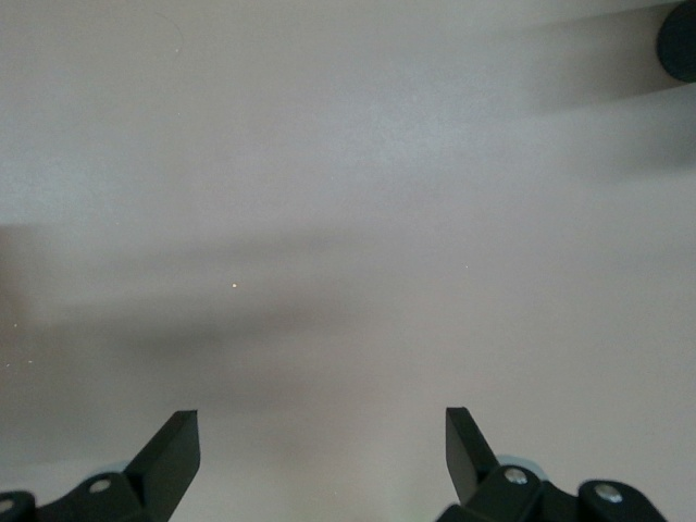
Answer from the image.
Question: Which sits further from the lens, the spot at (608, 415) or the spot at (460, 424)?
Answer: the spot at (608, 415)

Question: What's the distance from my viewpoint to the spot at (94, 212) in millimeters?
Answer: roughly 552 mm

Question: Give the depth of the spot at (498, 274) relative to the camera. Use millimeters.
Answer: roughly 565 mm

